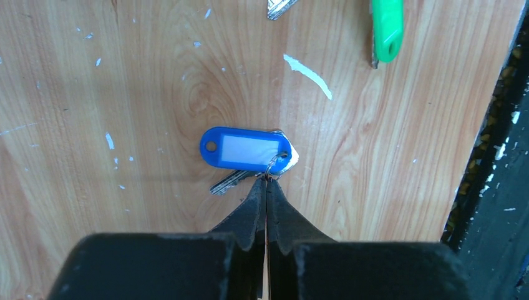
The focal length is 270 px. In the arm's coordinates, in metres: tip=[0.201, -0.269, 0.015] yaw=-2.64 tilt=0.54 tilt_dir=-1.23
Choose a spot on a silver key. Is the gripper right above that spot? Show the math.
Silver key: pixel (237, 175)
Spot straight below the gripper: (265, 178)
Offset right in the image ≈ -0.015 m
Offset up in the image ≈ 0.004 m
Image right, in the arm's axes = (cos(yaw), sin(yaw)) = (cos(-2.64), sin(-2.64)) = (-0.877, -0.481)
Image up, in the arm's axes = (-sin(yaw), cos(yaw)) = (0.481, -0.877)
Move = offset right × image right + offset up × image up = -0.015 × (-0.877, -0.481) + 0.004 × (0.481, -0.877) = (0.015, 0.004) m
New position = tip + move = (0.201, -0.269) + (0.015, 0.004) = (0.216, -0.265) m
Distance to move = √(0.015² + 0.004²) = 0.016 m
Lined up (within 0.02 m)? 0.016 < 0.02, so yes
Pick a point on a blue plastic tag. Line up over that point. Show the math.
Blue plastic tag: pixel (237, 149)
Spot straight below the gripper: (265, 178)
Offset right in the image ≈ -0.015 m
Offset up in the image ≈ 0.021 m
Image right, in the arm's axes = (cos(yaw), sin(yaw)) = (cos(-2.64), sin(-2.64)) = (-0.877, -0.481)
Image up, in the arm's axes = (-sin(yaw), cos(yaw)) = (0.481, -0.877)
Move = offset right × image right + offset up × image up = -0.015 × (-0.877, -0.481) + 0.021 × (0.481, -0.877) = (0.023, -0.011) m
New position = tip + move = (0.201, -0.269) + (0.023, -0.011) = (0.224, -0.280) m
Distance to move = √(0.023² + (-0.011)²) = 0.025 m
Lined up already (within 0.02 m)? 0.025 ≥ 0.02, so no
